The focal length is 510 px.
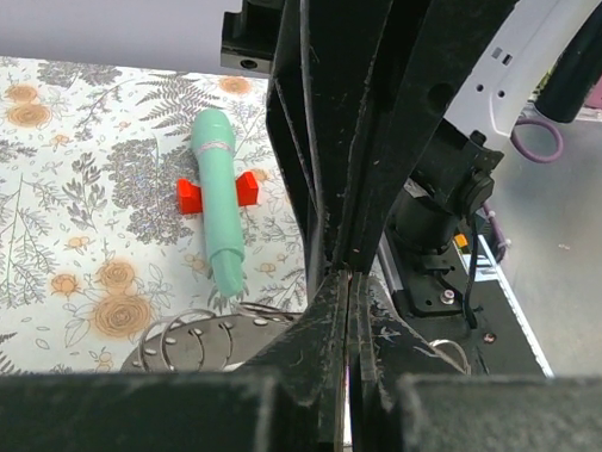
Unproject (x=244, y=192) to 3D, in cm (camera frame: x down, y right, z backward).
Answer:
(-3.4, -5.4, -52.7)

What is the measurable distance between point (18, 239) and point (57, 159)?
0.107 metres

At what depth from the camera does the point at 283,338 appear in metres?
0.095

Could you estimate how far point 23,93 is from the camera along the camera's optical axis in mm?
601

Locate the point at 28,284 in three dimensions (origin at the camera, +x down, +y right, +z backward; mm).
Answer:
(47, -216, -437)

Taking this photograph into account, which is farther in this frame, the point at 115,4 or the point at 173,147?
the point at 115,4

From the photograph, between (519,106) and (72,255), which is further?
(72,255)

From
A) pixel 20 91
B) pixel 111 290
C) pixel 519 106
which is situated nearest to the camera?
pixel 519 106

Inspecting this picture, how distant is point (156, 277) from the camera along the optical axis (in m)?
0.461

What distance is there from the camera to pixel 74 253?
46.5cm

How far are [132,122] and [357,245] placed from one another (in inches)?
19.88

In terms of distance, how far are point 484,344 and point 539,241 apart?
0.182 metres

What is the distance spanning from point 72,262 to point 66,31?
345 millimetres

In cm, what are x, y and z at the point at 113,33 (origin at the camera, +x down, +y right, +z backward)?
(-24.0, -23.1, -66.6)

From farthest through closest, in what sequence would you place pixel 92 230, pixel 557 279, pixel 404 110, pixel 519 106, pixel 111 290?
1. pixel 557 279
2. pixel 92 230
3. pixel 111 290
4. pixel 519 106
5. pixel 404 110

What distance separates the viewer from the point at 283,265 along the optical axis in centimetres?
49.0

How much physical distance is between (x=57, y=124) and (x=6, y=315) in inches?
9.40

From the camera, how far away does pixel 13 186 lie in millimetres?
505

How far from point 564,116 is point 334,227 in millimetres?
739

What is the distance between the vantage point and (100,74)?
2.133ft

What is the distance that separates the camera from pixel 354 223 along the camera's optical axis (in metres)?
0.148

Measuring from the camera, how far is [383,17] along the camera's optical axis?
0.373 feet

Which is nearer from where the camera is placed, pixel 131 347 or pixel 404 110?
pixel 404 110
